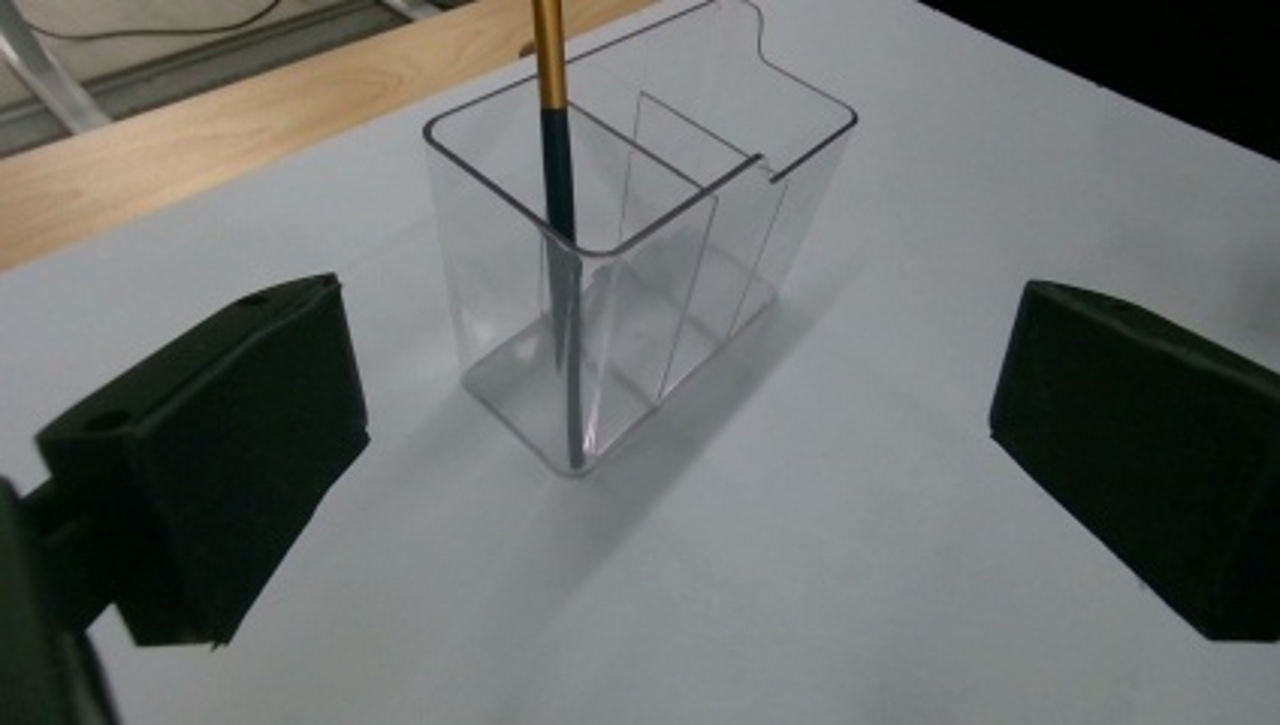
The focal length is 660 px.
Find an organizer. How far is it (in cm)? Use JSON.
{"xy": [599, 312], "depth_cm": 15.0}
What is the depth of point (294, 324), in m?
0.074
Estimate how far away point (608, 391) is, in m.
0.186
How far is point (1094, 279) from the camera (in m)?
0.313
